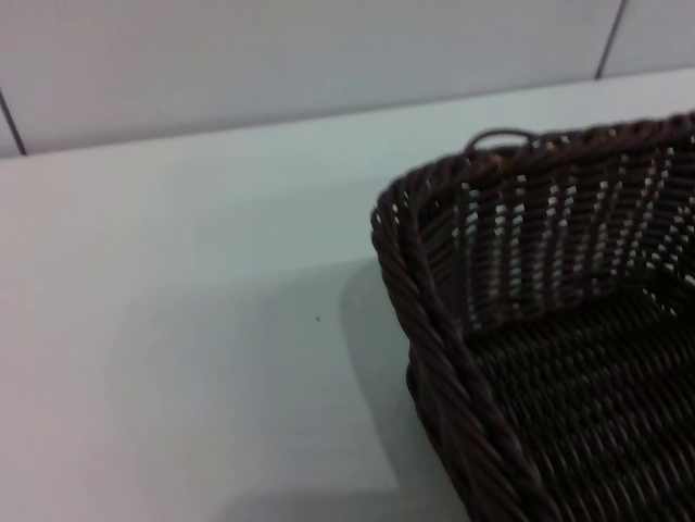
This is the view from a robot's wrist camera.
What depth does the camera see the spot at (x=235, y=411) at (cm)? 31.8 cm
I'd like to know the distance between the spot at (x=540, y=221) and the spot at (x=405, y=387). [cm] 10.4 cm
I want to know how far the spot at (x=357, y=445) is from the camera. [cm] 30.7 cm
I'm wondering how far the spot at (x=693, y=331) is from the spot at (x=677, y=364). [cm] 2.6 cm
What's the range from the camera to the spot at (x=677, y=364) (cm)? 33.2 cm
